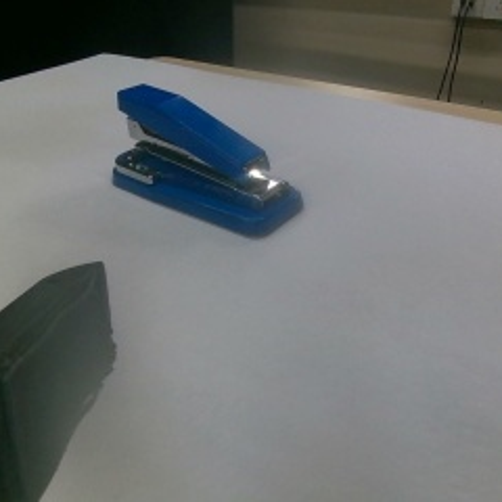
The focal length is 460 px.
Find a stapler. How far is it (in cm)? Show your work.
Location: (193, 166)
Edge pixels: (187, 211), (220, 121)
Size in pixels = √((220 - 187)² + (211 - 121)²) = 96 px
True size ≈ 5.8 cm
Distance = focal length · true size / size in pixels = 460 · 5.8 / 96 = 27.8 cm
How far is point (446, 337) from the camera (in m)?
0.19
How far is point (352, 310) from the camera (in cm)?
20.6
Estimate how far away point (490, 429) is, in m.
0.15
